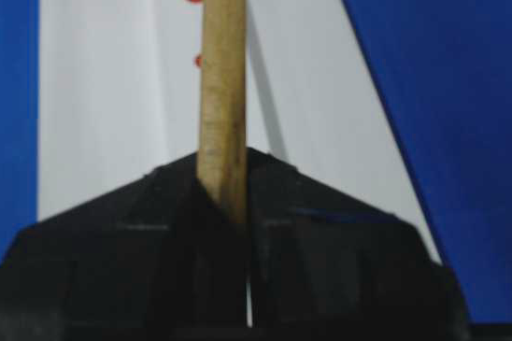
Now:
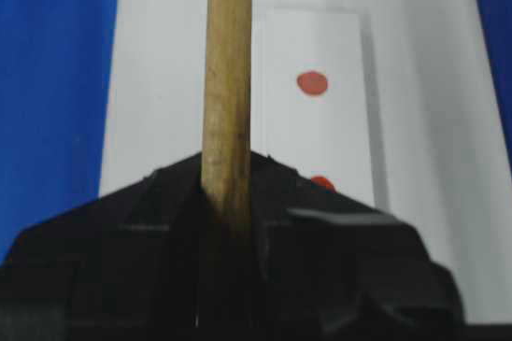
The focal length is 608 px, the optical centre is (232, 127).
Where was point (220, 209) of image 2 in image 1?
moved
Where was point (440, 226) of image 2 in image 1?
[306, 89]
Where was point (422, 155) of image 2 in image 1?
[288, 46]
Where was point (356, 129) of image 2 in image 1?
hidden
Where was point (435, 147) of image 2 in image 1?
[297, 40]
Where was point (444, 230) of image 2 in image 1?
[310, 91]
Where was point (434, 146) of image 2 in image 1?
[296, 39]
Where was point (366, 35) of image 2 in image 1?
out of view
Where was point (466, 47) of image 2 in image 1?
out of view
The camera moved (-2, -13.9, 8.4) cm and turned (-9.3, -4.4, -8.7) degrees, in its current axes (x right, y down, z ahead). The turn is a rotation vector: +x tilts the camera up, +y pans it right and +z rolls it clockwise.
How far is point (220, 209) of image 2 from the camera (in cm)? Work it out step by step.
Same point in image 1: it moved, so can't triangulate
Depth by eye ≈ 12.2 cm
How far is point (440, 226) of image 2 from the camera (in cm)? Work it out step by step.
Same point in image 1: (306, 89)
Lens distortion: small
Corrected for the turn = (306, 89) rotated by (9.3, 4.4, 8.7) degrees = (369, 3)
Shift in y = 3 - 226 = -223 px
Pixels from centre = 3 - 127 = -124 px
Depth = (focal length × move down - pixels from centre × move ahead) / shift = (608 × (-13.9) - (-124) × 8.4) / (-223) = (-8451.2 - (-1041.6)) / (-223) = -7409.6 / (-223) = 33.2 cm
